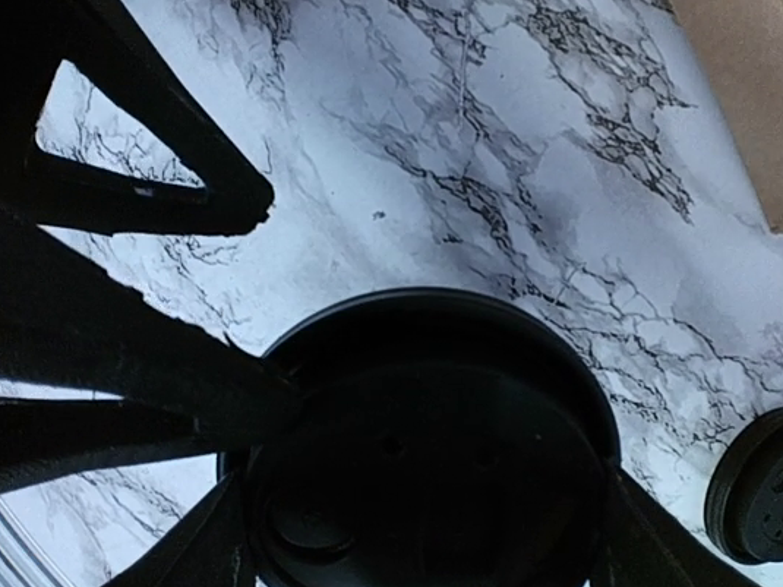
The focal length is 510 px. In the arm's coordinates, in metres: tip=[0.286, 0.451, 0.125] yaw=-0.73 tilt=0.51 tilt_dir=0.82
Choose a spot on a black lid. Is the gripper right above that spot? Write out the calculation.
Black lid: at (774, 489)
Spot straight below the gripper: (422, 500)
Offset right in the image: about 0.178 m
Offset up in the image: about -0.067 m, ignoring height (the point only appears above the landing spot because of the viewpoint)
Image right, in the arm's axes = (cos(yaw), sin(yaw)) = (cos(-0.73), sin(-0.73)) = (0.745, -0.667)
Image up, in the arm's axes = (-sin(yaw), cos(yaw)) = (0.667, 0.745)
Move = offset right * image right + offset up * image up = 0.178 * (0.745, -0.667) + (-0.067) * (0.667, 0.745) = (0.088, -0.169) m
Goal = tip + move = (0.286, 0.451) + (0.088, -0.169) = (0.374, 0.282) m
Distance to move = sqrt(0.088^2 + (-0.169)^2) = 0.191 m
Lined up (within 0.02 m)? 0.191 >= 0.02, so no
